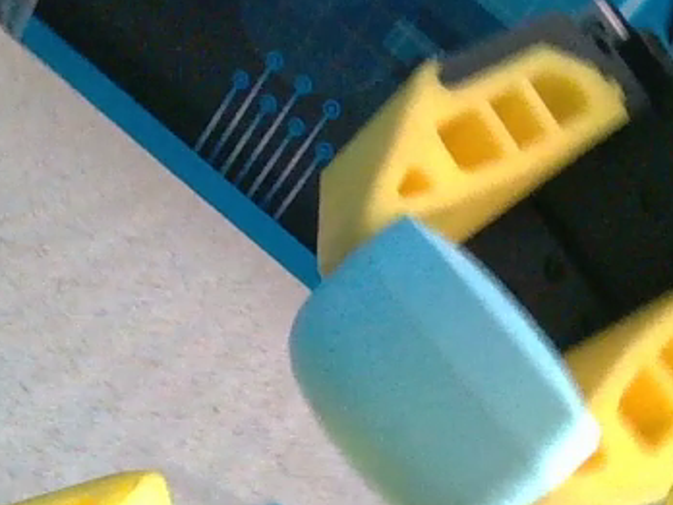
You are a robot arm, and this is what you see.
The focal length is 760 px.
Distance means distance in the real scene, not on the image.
Q: Determine the distance from the spot at column 130, row 105 to the spot at column 231, row 502.
A: Approx. 461 mm.
Q: Of the spot at column 16, row 432 and the spot at column 254, row 302, which has the smaller depth?
A: The spot at column 16, row 432.
Q: Depth of the spot at column 668, row 107 from the viewer?
A: Approx. 154 mm.
Q: From where this photo was taken, how far away is the spot at column 130, row 105?
A: Approx. 804 mm.
Q: Checking: how far is the spot at column 285, row 287 from my camera right now?
A: Approx. 708 mm.
Q: Compared with the spot at column 231, row 502, is the spot at column 223, row 51 closer to the camera?
A: No.
Q: How far off is the spot at column 254, row 302 from the spot at column 223, row 51?
A: Approx. 260 mm.
